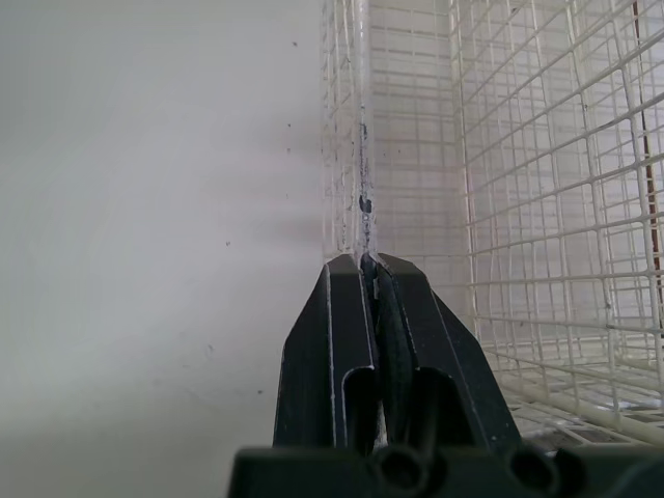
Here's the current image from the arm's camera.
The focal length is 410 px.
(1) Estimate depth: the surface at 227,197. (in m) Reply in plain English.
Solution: The z-distance from the camera to the surface at 227,197 is 0.177 m.
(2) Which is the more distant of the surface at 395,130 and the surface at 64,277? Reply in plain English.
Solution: Looking at the surface at 395,130 and the surface at 64,277, the one further back is the surface at 395,130.
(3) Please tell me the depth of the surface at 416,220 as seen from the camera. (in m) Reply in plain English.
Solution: Relative to the camera, the surface at 416,220 sits at a depth of 0.189 m.
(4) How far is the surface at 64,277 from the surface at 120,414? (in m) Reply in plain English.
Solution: The 3D distance between the surface at 64,277 and the surface at 120,414 comes to 0.059 m.
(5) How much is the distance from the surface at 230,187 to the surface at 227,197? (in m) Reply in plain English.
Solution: The surface at 230,187 and the surface at 227,197 sit about 0.005 m from each other.
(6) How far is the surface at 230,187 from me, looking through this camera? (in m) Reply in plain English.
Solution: In camera coordinates, the surface at 230,187 has a depth of 0.178 m.
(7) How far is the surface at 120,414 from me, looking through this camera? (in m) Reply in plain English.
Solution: In camera coordinates, the surface at 120,414 has a depth of 0.159 m.
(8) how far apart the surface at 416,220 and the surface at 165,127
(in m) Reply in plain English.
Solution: The Euclidean distance from the surface at 416,220 to the surface at 165,127 measures 0.119 m.
